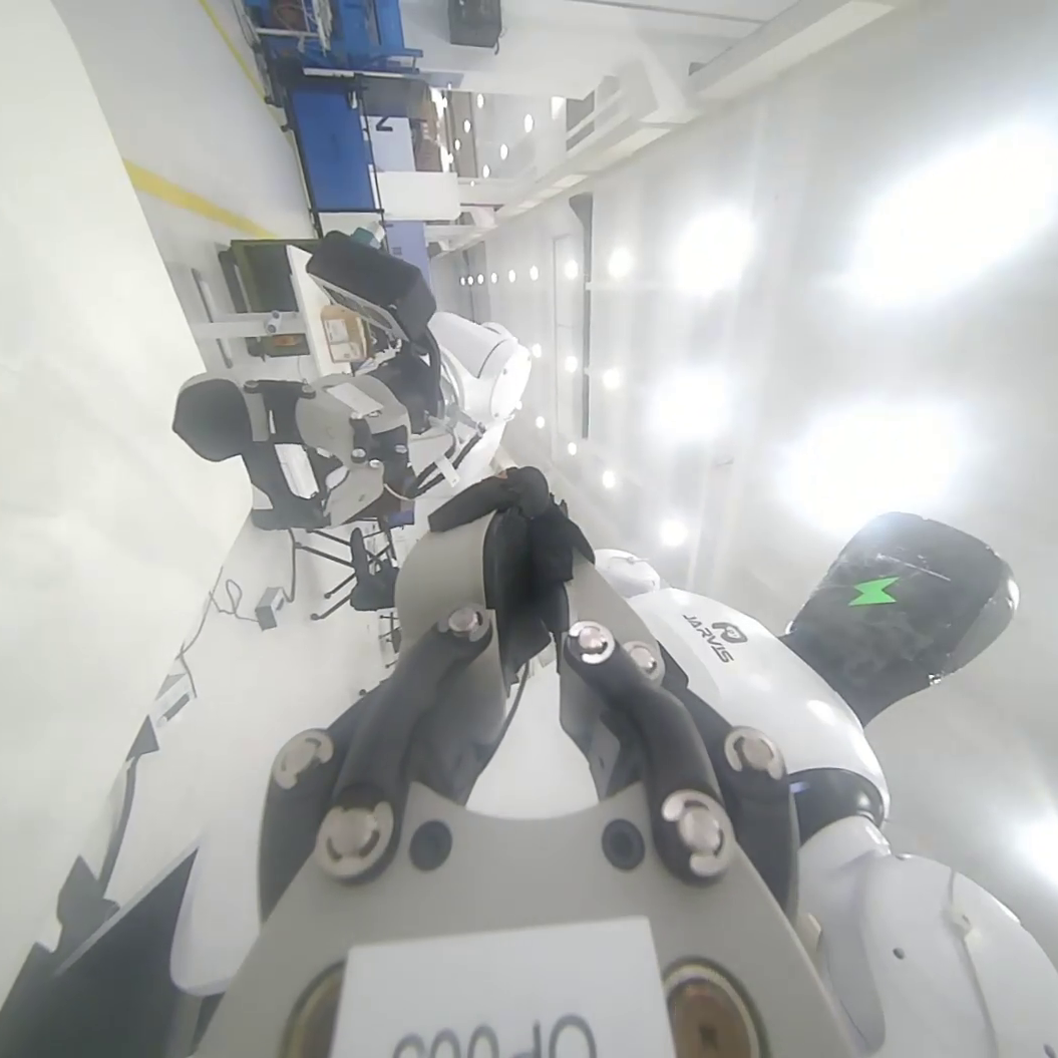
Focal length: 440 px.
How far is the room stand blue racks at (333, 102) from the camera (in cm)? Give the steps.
Real size ≈ 162.4 cm
Edges: (287, 119), (418, 72)
Apparent size = sqrt((418 - 287)^2 + (119 - 72)^2) = 139 px
Depth = focal length * real size / apparent size = 440 * 162.4 / 139 = 514.1 cm
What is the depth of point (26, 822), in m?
0.279
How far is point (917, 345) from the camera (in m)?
4.386
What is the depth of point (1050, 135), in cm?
345.1
